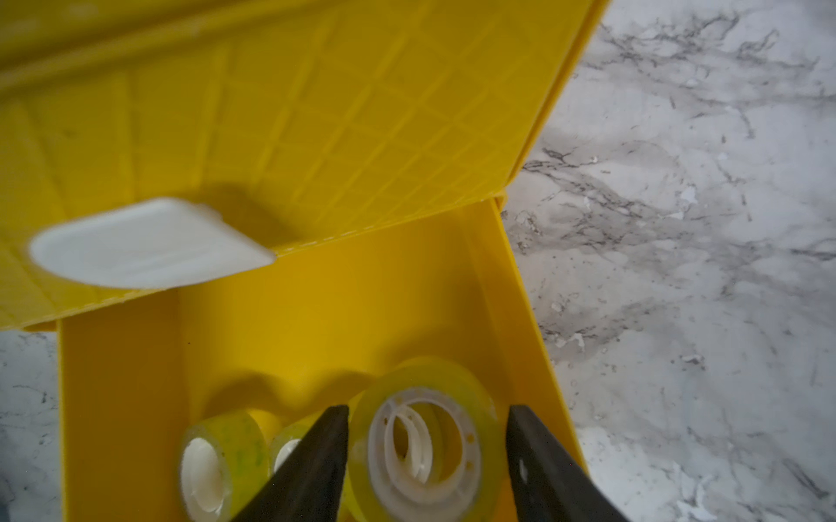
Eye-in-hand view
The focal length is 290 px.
In the approach direction, what's the distance between the fingertips and the open drawer at pixel (x=317, y=325) in m? A rough figure will do.
Approx. 0.07 m
My fingers vs the open drawer at pixel (x=317, y=325): how far apart, left to right in m? A rough figure will do.
Left by 0.06 m
